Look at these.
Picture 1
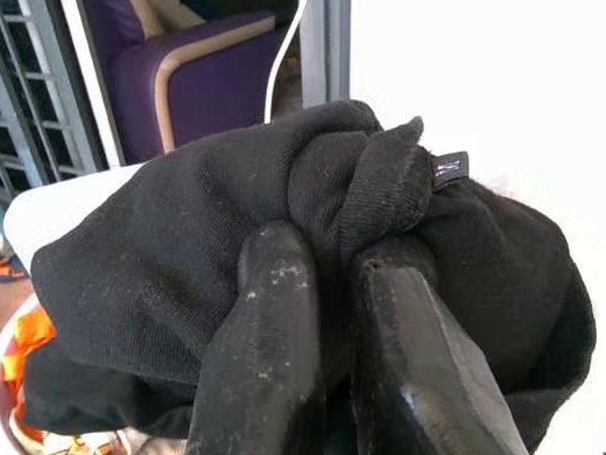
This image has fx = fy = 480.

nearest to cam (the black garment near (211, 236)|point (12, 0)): the black garment near (211, 236)
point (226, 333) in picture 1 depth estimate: 6.4 centimetres
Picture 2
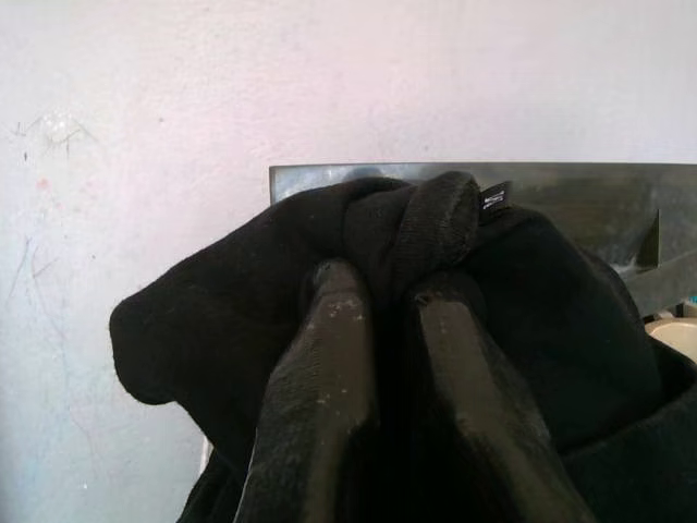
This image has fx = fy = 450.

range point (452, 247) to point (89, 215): 51.8 centimetres
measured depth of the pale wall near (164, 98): 47.5 centimetres
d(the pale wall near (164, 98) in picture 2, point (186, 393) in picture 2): 45.9 centimetres
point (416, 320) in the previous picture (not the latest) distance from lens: 6.4 centimetres
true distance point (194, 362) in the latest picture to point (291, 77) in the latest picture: 45.6 centimetres
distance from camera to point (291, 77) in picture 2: 49.3 centimetres
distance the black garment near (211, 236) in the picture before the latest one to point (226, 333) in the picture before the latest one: 3.9 centimetres
